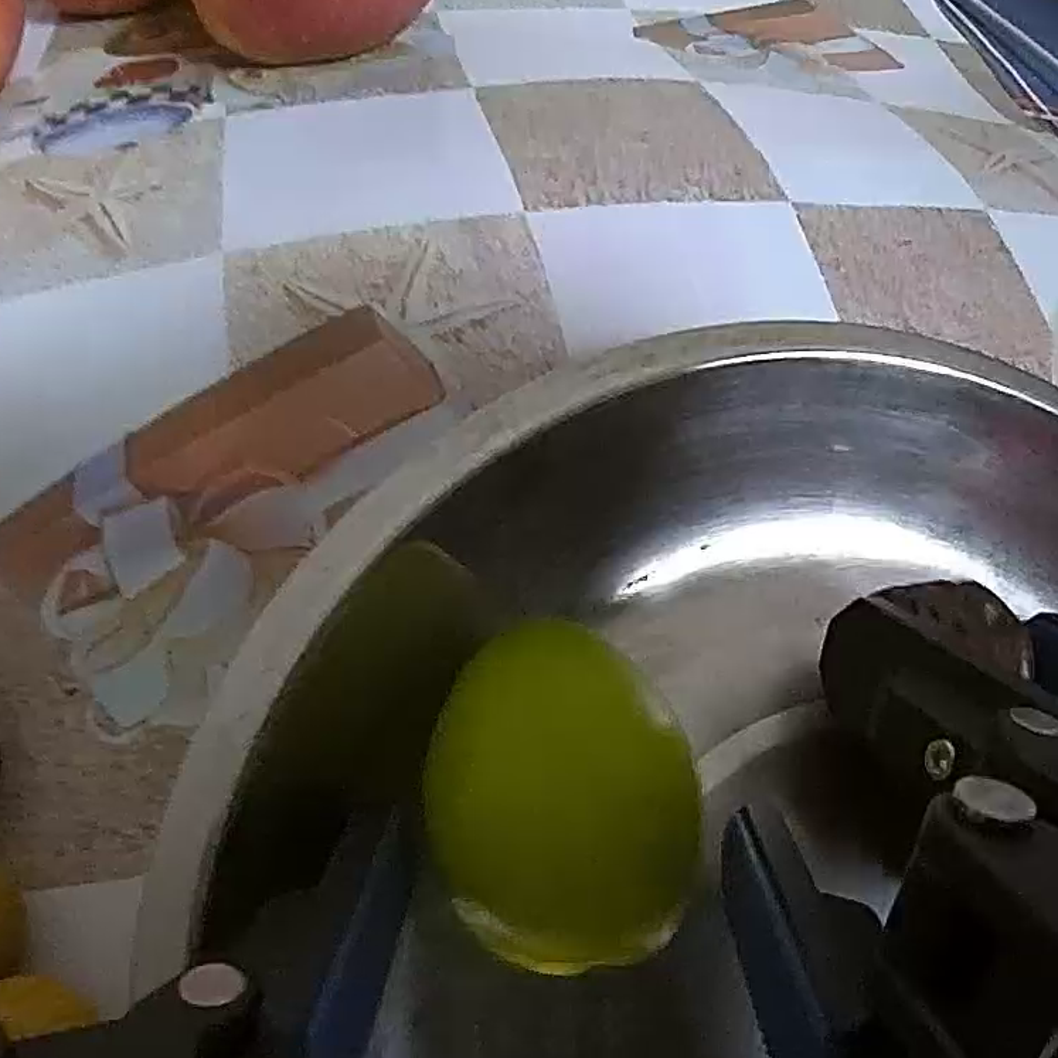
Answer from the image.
the green fruit est. width: 4 cm
